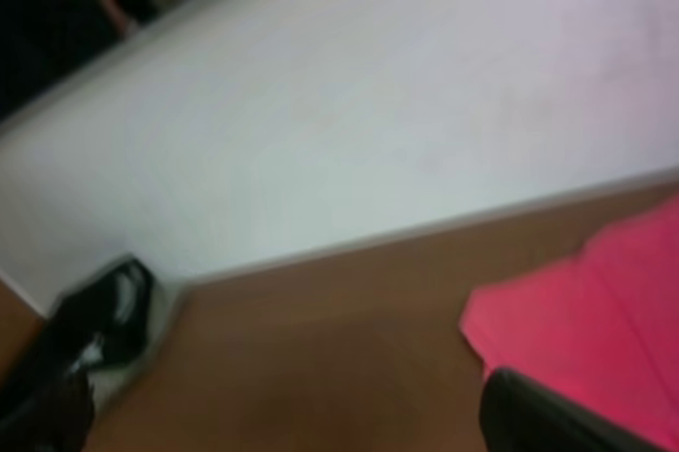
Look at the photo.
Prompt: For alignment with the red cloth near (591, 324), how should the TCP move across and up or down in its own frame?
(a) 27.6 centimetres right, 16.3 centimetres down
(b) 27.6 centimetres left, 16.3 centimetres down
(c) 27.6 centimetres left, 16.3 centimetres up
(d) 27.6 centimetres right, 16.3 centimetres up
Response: (a) 27.6 centimetres right, 16.3 centimetres down

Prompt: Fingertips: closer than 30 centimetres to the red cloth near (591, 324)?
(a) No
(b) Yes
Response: (a) No

